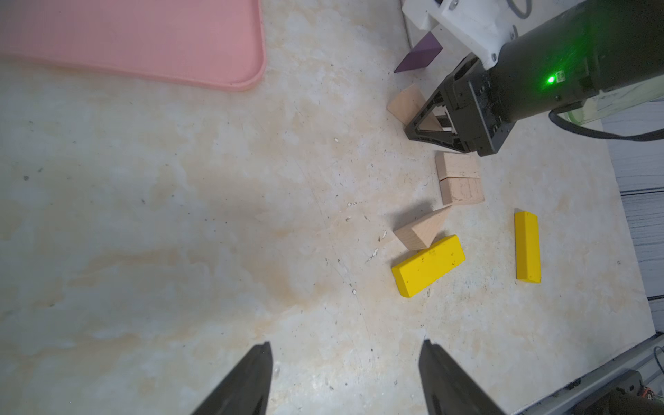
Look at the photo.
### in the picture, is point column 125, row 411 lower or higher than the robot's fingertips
Point column 125, row 411 is lower in the picture.

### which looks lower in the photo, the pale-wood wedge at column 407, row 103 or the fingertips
The fingertips are lower in the photo.

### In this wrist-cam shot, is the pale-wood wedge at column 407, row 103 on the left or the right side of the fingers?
Looks like right.

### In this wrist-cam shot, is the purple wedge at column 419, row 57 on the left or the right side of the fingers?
Looks like right.

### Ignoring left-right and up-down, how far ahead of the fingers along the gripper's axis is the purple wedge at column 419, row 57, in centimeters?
27.3 centimeters ahead.

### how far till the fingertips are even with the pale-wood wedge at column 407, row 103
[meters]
Approximately 0.216 meters.

